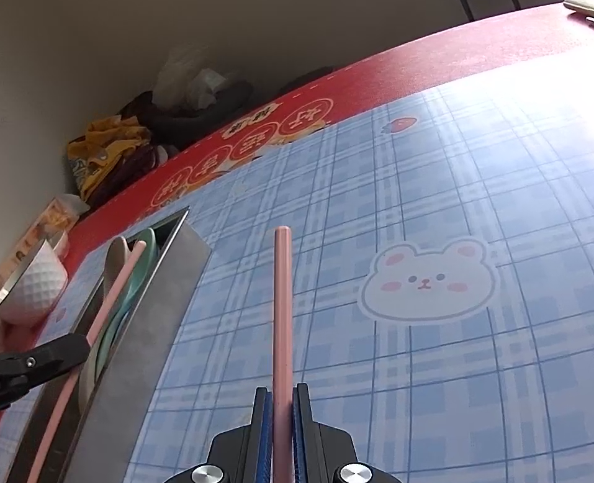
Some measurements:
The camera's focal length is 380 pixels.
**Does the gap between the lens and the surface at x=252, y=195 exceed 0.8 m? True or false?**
False

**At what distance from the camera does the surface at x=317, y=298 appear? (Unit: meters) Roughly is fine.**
Relative to the camera, the surface at x=317, y=298 sits at a depth of 0.20 m.

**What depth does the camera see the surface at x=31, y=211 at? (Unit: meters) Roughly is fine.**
The camera sees the surface at x=31, y=211 at a depth of 0.87 m.

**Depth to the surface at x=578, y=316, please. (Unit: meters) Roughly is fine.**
The estimated depth of the surface at x=578, y=316 from the camera is 0.12 m.

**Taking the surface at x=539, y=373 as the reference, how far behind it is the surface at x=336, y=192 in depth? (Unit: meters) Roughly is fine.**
From the viewpoint, the surface at x=336, y=192 is farther than the surface at x=539, y=373 by approximately 0.16 m.

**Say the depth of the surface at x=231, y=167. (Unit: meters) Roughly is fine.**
The distance between the lens and the surface at x=231, y=167 is 0.43 m.

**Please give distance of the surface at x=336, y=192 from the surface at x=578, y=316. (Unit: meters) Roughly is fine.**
The distance separating the surface at x=336, y=192 and the surface at x=578, y=316 is roughly 0.18 m.

